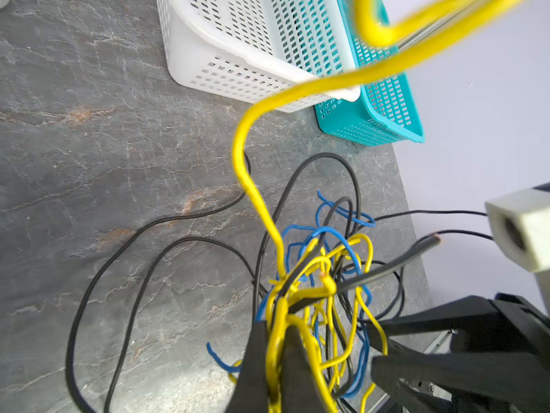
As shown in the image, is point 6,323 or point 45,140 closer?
point 6,323

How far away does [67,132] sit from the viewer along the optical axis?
183mm

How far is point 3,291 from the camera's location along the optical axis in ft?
0.469

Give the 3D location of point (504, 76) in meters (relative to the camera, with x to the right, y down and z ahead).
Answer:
(0.529, -0.281, 0.546)

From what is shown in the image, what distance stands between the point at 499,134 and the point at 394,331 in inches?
24.79

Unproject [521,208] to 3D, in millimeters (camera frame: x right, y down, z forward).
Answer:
(123, 1, 119)

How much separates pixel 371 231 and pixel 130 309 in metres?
0.419

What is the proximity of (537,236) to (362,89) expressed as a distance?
266 mm

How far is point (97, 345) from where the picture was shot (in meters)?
0.166

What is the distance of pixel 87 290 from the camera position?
169 mm

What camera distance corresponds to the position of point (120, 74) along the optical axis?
0.219 meters

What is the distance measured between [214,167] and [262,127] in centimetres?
10.5

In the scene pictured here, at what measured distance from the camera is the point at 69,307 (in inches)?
6.34

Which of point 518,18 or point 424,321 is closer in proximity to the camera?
point 424,321

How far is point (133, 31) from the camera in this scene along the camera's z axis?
239 mm

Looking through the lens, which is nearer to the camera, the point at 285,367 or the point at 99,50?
the point at 285,367

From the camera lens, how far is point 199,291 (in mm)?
222
